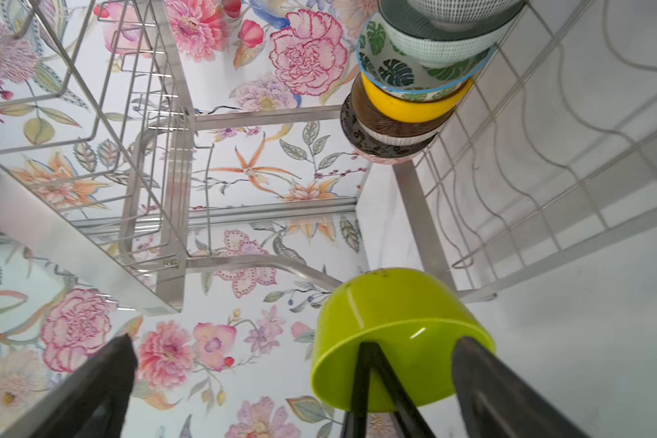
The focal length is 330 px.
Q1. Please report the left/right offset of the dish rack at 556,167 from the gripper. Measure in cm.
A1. 21.8 centimeters to the right.

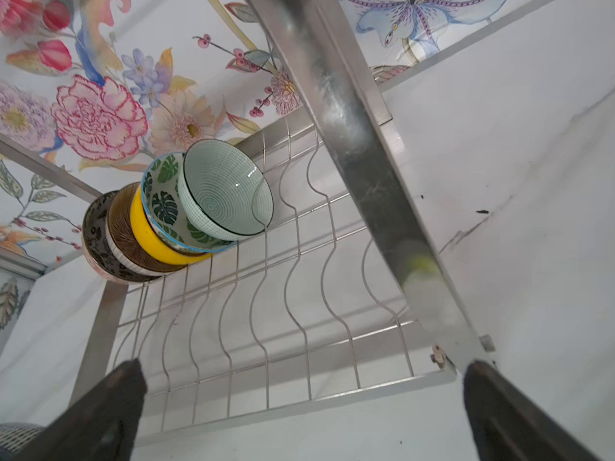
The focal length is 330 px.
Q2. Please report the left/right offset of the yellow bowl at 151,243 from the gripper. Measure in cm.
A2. 15.2 centimeters to the left.

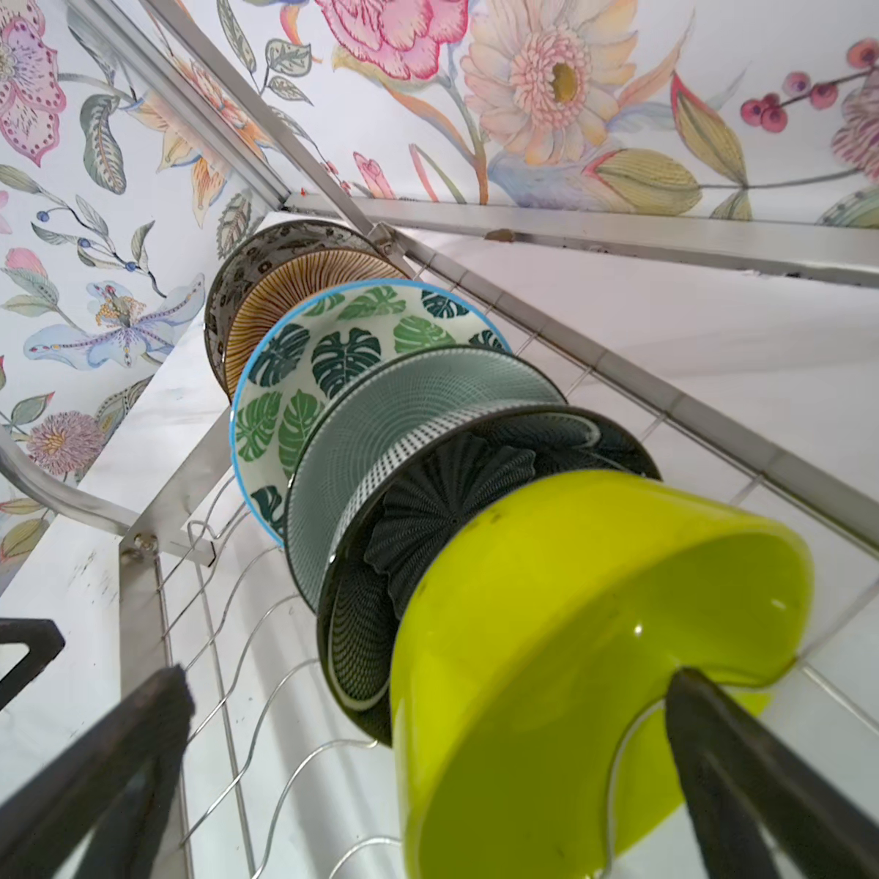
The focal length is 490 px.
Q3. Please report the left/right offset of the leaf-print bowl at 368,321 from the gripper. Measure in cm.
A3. 2.3 centimeters to the left.

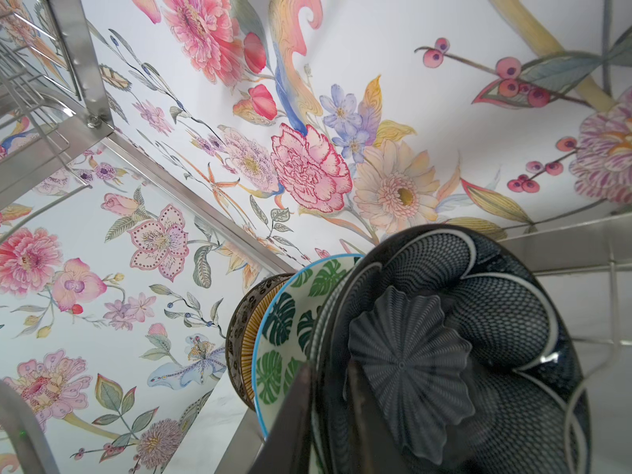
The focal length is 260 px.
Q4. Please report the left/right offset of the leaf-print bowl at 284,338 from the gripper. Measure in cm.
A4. 2.7 centimeters to the left.

